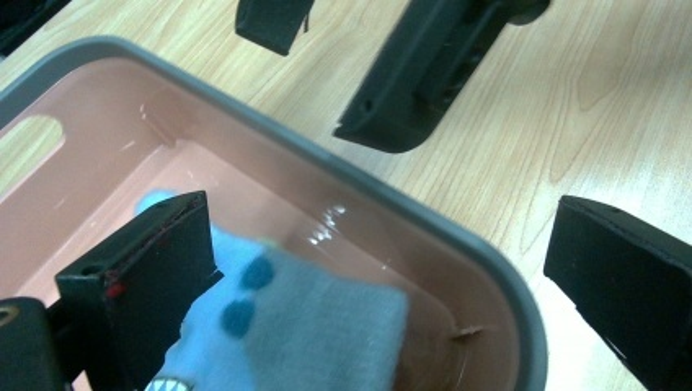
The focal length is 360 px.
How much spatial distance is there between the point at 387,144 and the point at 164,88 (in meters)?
0.16

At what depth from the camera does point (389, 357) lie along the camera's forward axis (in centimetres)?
11.9

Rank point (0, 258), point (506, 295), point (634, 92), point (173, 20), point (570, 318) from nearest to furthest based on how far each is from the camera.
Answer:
point (506, 295) < point (570, 318) < point (0, 258) < point (634, 92) < point (173, 20)

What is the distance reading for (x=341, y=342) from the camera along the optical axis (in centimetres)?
12.3

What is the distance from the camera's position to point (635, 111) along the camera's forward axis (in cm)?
22.4

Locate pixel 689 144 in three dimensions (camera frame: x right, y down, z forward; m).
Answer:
(0.206, -0.031, 0.211)

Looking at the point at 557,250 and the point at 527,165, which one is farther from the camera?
the point at 527,165

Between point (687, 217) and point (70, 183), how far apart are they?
1.197ft

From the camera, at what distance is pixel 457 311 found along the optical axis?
180 mm

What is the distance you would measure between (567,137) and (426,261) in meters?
0.14

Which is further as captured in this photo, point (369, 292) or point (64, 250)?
point (64, 250)

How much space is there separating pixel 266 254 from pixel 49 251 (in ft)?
0.60

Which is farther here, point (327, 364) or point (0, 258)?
point (0, 258)

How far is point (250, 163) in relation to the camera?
223 millimetres

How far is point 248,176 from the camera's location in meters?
0.24

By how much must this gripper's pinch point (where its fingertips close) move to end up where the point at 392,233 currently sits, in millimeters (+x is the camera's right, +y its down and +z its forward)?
(10, 9, 40)

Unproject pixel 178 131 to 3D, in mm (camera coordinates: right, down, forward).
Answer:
(-118, -46, 249)

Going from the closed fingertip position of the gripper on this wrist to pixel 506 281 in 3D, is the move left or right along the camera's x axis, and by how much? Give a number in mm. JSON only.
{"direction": "right", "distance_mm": 41}

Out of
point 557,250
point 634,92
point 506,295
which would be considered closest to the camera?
point 557,250

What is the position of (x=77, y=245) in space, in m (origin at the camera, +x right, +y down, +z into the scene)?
(-0.180, 0.033, 0.235)

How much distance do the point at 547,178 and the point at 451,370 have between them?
0.13m

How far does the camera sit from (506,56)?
0.840 ft

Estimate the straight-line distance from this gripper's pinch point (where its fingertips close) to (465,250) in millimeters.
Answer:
33

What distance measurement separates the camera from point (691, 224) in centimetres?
19.3

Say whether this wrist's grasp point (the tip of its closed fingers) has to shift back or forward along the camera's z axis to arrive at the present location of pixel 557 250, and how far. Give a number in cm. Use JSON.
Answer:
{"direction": "back", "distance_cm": 2.5}

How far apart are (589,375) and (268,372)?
15.5cm

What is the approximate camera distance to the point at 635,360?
0.07 meters
